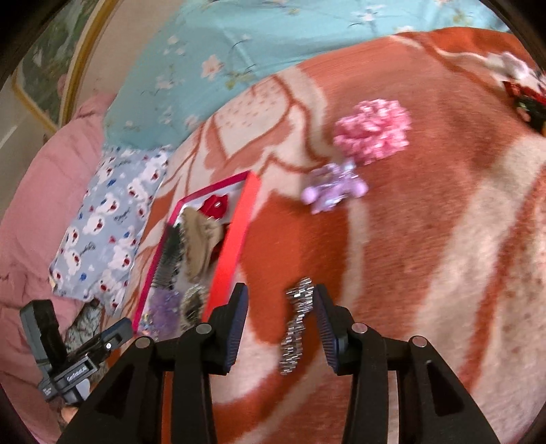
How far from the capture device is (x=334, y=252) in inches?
7.64

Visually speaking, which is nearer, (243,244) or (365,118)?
(365,118)

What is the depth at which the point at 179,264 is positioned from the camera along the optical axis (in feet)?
1.064

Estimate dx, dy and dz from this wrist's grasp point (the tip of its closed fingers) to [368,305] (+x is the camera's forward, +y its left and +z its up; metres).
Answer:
(0.013, -0.067, -0.017)

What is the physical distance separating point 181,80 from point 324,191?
18.80 inches

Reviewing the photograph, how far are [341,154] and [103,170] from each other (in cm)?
67.4

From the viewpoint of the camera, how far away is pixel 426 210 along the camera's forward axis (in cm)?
14.1

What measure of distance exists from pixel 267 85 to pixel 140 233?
0.523m

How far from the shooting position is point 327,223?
8.57 inches

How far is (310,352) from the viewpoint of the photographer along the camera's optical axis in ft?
0.510

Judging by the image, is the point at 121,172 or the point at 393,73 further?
the point at 121,172

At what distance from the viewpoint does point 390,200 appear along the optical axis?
0.564 feet

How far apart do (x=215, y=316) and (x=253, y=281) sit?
5.63 inches

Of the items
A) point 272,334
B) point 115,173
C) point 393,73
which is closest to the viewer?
point 272,334

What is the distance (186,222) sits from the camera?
28.5 cm

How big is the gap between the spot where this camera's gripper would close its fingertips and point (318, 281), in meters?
0.075

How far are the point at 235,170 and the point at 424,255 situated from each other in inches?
13.01

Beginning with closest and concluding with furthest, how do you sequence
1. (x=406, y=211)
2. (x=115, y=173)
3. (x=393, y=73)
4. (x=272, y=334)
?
(x=406, y=211) → (x=272, y=334) → (x=393, y=73) → (x=115, y=173)

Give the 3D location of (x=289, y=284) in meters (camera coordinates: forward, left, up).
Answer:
(0.212, -0.012, -0.051)

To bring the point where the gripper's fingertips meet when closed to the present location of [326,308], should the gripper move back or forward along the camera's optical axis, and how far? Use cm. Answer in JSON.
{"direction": "back", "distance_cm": 3.8}

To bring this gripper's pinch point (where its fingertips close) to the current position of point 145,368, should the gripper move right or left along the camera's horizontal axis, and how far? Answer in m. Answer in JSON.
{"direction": "left", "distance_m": 0.047}

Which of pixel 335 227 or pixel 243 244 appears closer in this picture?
pixel 335 227

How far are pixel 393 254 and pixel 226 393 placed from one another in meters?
0.209

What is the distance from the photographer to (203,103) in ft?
1.456

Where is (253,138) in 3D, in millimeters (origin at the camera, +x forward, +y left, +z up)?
(376, 47, 185)

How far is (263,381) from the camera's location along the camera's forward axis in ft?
0.535

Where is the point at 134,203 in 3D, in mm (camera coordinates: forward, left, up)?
(505, 413, 89)
